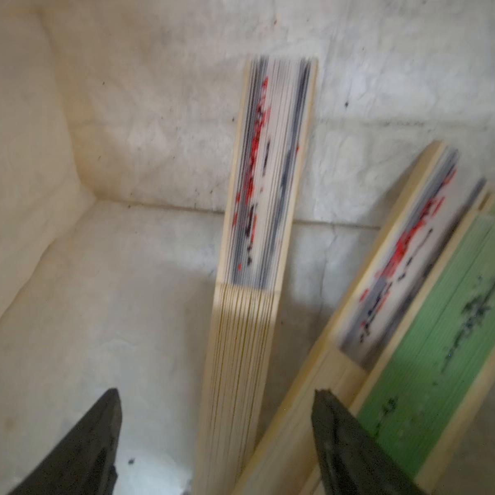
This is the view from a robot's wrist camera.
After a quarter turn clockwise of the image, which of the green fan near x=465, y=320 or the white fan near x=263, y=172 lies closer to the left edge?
The green fan
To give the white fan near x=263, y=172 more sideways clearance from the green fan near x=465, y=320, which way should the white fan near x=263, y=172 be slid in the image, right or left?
Left
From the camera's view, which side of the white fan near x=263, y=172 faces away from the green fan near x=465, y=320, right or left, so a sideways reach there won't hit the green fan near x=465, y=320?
Left
